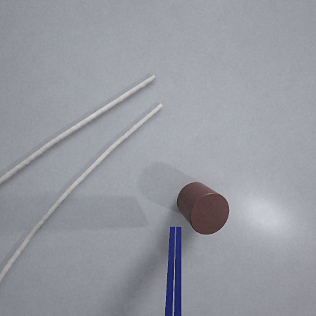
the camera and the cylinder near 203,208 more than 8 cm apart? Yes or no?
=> yes
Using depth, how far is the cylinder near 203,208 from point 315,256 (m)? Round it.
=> 0.18 m
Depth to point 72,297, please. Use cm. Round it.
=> 15 cm
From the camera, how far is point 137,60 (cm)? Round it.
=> 13 cm
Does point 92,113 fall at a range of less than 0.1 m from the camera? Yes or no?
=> no
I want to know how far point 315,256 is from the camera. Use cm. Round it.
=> 21 cm
